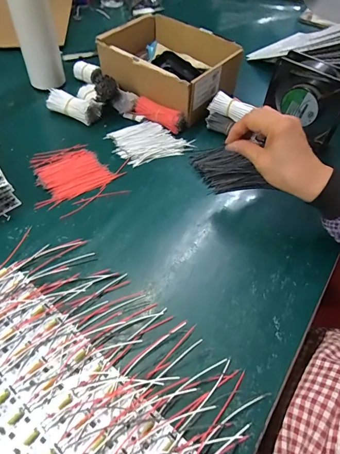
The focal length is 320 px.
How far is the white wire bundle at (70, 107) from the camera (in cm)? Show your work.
Opposite edges: (48, 96), (100, 117)
Actual size: about 9.8 cm
Size in pixels = sqrt((100 - 48)^2 + (117 - 96)^2) = 56 px
Depth = focal length * actual size / size in pixels = 320 * 9.8 / 56 = 56.0 cm
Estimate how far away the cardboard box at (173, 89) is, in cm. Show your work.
Opposite edges: (115, 27), (233, 94)
Actual size: about 25.9 cm
Size in pixels = sqrt((233 - 115)^2 + (94 - 27)^2) = 136 px
Depth = focal length * actual size / size in pixels = 320 * 25.9 / 136 = 60.9 cm
